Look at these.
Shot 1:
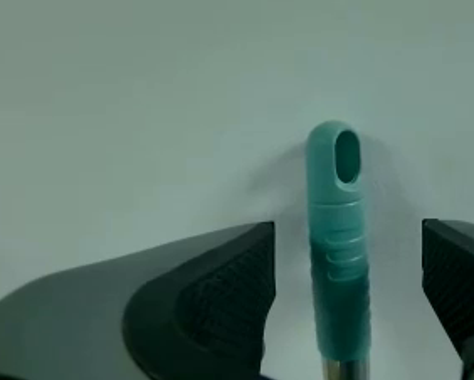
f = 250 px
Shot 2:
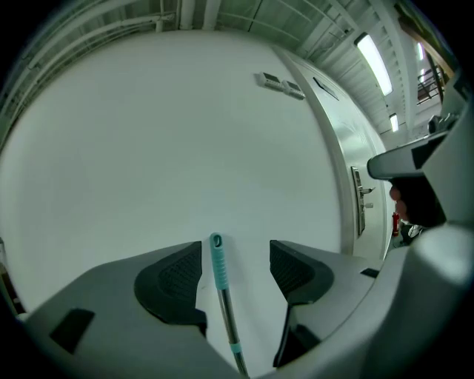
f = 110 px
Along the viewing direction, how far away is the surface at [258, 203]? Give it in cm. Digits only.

22.7

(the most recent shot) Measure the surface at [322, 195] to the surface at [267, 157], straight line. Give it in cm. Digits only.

21.3

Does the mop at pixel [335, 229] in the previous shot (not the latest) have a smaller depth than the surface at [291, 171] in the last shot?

yep

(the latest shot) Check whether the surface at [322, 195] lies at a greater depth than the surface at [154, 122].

yep

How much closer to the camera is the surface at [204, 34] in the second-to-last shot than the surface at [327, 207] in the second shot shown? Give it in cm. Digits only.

18.1

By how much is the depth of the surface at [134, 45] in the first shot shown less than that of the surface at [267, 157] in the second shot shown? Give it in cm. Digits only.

12.9

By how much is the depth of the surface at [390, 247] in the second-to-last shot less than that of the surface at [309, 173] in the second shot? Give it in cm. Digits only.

17.5

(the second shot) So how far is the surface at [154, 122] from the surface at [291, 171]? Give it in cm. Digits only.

34.8

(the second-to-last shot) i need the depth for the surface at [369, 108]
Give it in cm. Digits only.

9.7

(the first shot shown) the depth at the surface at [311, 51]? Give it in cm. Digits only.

9.7

